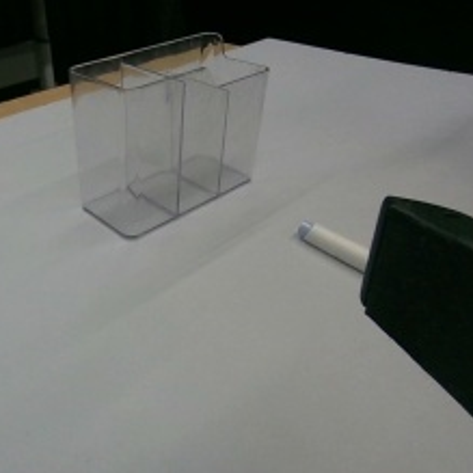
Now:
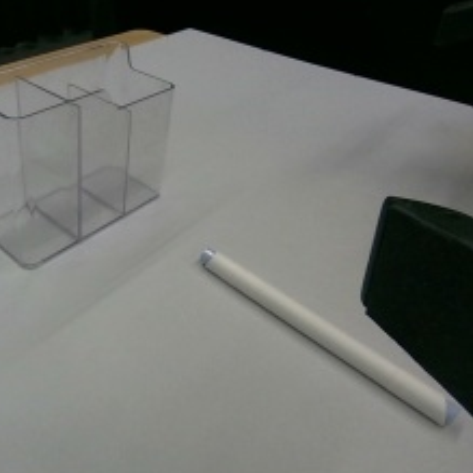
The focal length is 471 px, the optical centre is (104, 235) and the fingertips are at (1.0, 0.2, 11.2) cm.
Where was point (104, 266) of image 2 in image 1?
[202, 240]
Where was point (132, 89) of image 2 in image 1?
[229, 71]
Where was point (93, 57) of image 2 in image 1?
[189, 49]
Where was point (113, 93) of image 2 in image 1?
[213, 72]
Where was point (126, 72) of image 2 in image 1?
[220, 59]
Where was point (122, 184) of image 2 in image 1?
[216, 169]
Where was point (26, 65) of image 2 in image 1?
[130, 54]
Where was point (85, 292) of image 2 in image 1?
[185, 261]
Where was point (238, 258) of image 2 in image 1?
[338, 230]
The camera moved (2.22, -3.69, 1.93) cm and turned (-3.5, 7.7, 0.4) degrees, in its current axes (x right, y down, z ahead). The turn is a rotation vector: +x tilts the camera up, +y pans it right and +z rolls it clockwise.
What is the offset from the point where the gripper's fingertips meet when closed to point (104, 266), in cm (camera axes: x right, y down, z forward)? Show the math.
Same point in image 1: (202, 240)
Lens distortion: small
Corrected for the turn = (202, 240) rotated by (3.5, -7.7, -0.4) degrees = (137, 211)
Disparity in y = 211 - 266 = -55 px
Pixels from centre = 211 - 235 = -24 px
Depth = (focal length * move down - pixels from centre * move ahead) / disparity = (471 * (-3.69) - (-24) * 1.93) / (-55) = (-1737.99 - (-46.32)) / (-55) = -1691.67 / (-55) = 30.8 cm
Right of the camera = (x - centre x) * depth / focal length = (104 - 104) * 30.8 / 471 = 0.0 cm
Down from the camera = (y - centre y) * depth / focal length = (266 - 235) * 30.8 / 471 = 2.0 cm
From the fingertips = (right, down, depth) - fingertips = (0.0, 2.0, 30.8) - (1.0, 0.2, 11.2) = (-1.0, 1.8, 19.6) cm
If I closed now, would that point be between the fingertips? no
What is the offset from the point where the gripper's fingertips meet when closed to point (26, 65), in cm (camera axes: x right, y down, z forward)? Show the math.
Same point in image 1: (130, 54)
Lens distortion: small
Corrected for the turn = (130, 54) rotated by (3.5, -7.7, -0.4) degrees = (65, 20)
Disparity in y = 20 - 65 = -45 px
Pixels from centre = 20 - 235 = -215 px
Depth = (focal length * move down - pixels from centre * move ahead) / disparity = (471 * (-3.69) - (-215) * 1.93) / (-45) = (-1737.99 - (-414.95)) / (-45) = -1323.04 / (-45) = 29.4 cm
Right of the camera = (x - centre x) * depth / focal length = (26 - 104) * 29.4 / 471 = -4.9 cm
Down from the camera = (y - centre y) * depth / focal length = (65 - 235) * 29.4 / 471 = -10.6 cm
From the fingertips = (right, down, depth) - fingertips = (-4.9, -10.6, 29.4) - (1.0, 0.2, 11.2) = (-5.9, -10.8, 18.2) cm
If I closed now, would that point be between the fingertips? no
